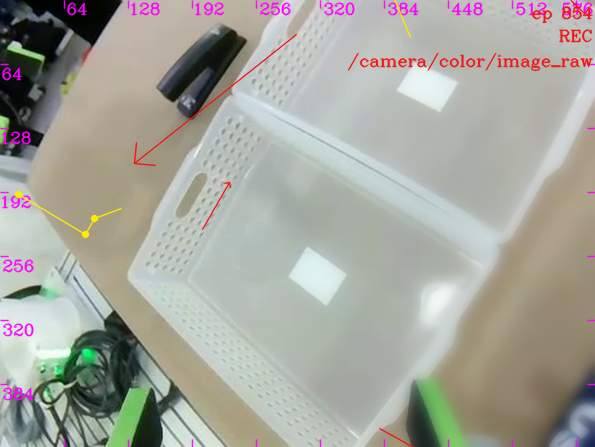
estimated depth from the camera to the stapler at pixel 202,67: 53 centimetres
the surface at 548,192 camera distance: 35 centimetres
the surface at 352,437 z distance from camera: 38 centimetres
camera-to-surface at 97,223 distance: 61 centimetres
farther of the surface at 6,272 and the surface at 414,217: the surface at 6,272
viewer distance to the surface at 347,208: 44 centimetres
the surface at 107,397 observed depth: 69 centimetres
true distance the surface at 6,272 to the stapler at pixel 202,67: 169 centimetres
